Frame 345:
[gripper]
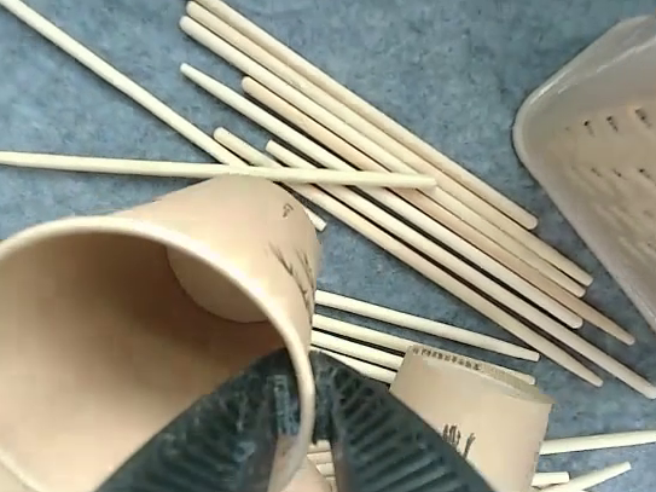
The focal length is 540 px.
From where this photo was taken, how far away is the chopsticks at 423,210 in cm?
22.3 cm

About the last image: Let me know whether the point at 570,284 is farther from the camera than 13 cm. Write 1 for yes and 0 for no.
1

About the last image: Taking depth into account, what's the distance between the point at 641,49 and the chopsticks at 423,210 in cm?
10.8 cm

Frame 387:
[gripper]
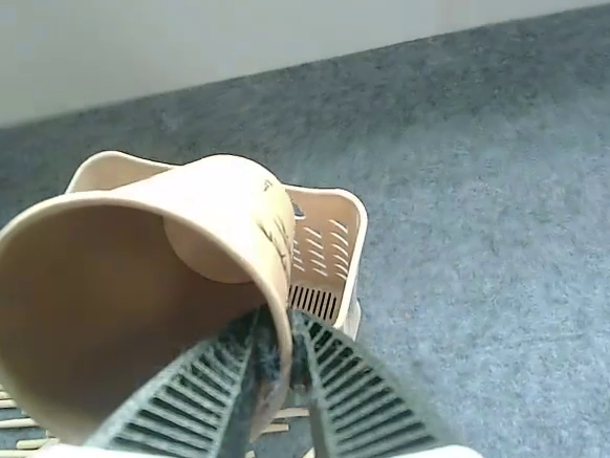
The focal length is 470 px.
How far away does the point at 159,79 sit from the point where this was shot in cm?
45.8 cm

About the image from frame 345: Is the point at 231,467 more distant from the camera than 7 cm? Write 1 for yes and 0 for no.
1

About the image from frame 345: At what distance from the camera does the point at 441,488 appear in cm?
8.5 cm

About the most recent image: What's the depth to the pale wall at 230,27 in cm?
42.3 cm

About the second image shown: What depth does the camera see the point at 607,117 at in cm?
41.6 cm

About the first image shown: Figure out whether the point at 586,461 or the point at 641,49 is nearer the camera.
the point at 641,49

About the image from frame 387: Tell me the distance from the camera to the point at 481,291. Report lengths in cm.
35.7 cm

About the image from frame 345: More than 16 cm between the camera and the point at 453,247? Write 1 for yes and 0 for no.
1

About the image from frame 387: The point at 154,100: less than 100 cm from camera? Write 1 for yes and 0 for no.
1

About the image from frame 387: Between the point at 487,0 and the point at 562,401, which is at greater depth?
the point at 487,0

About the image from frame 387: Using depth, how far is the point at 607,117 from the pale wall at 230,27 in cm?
34.6 cm

